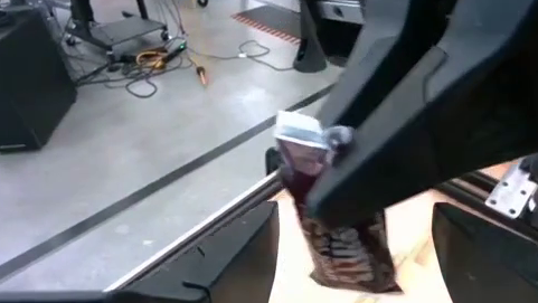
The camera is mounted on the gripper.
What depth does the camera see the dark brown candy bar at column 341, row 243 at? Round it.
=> 4 inches
